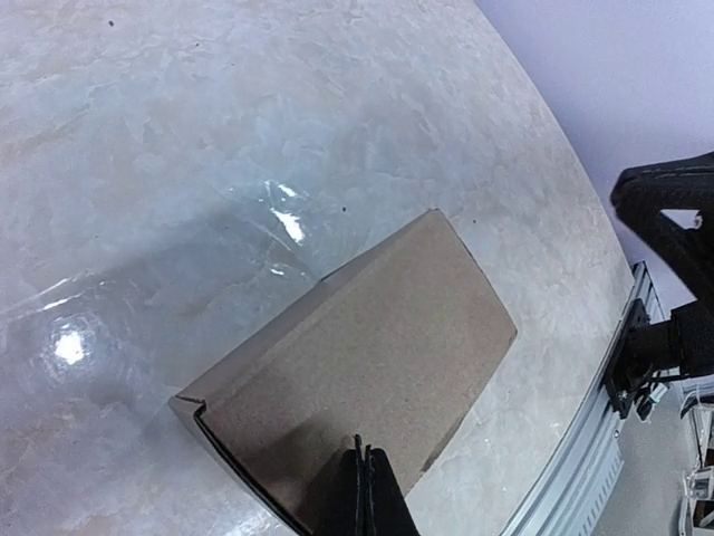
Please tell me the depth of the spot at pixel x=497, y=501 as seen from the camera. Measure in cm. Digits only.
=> 24.6
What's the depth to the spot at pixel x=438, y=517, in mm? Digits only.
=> 218
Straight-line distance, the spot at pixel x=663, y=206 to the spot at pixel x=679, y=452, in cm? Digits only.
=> 71.2
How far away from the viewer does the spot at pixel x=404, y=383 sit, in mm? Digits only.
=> 112
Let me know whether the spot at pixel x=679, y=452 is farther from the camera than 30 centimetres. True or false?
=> true
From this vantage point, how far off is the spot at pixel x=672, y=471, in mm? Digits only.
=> 457
